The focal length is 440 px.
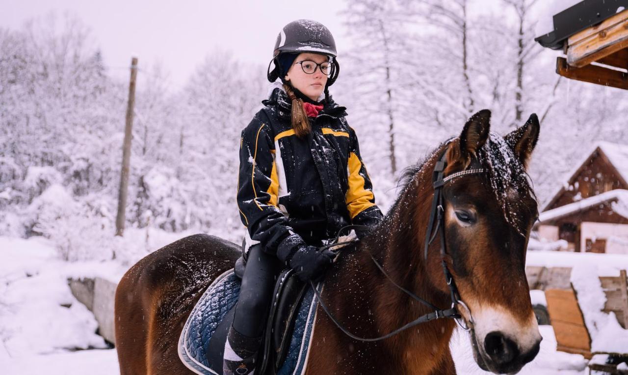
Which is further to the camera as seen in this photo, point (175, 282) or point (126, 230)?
point (126, 230)

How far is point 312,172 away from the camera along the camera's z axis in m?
2.37

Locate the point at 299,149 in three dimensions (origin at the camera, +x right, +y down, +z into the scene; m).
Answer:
(-0.08, -0.21, 2.39)

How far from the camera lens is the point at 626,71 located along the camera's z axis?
15.7 feet

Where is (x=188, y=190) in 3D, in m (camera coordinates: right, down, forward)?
(-7.30, 0.20, 25.34)

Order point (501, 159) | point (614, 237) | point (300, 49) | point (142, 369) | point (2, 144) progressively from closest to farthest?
point (501, 159), point (300, 49), point (142, 369), point (614, 237), point (2, 144)

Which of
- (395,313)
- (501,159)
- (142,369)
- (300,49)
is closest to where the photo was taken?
(501,159)

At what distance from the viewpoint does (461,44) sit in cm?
1633

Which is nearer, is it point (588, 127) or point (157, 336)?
point (157, 336)

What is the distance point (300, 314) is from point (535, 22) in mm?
15357

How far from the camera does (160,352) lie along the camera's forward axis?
2.72 meters

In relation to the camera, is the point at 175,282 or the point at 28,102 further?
the point at 28,102

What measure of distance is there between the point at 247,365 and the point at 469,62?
15.9 m

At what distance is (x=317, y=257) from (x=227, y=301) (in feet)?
2.41

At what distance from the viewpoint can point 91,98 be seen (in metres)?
25.8

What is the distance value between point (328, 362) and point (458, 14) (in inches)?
638

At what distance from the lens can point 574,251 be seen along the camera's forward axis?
18.5 metres

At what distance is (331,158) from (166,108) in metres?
29.0

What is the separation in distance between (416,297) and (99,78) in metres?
29.6

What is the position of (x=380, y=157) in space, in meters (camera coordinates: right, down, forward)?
(2.81, -1.27, 18.30)

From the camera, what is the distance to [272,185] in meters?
2.32

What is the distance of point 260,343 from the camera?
6.93ft

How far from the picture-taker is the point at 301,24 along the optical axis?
8.63 feet
